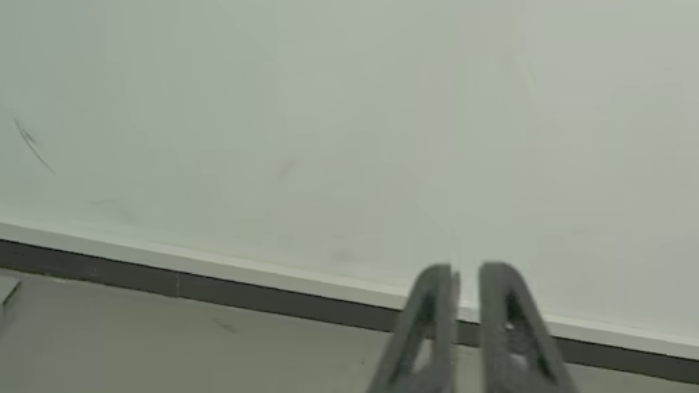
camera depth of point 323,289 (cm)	78.9
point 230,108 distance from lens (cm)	70.4
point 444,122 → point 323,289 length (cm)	25.2
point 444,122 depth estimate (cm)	68.4
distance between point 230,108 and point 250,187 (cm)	9.1
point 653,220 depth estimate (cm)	71.1
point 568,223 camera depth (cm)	72.5
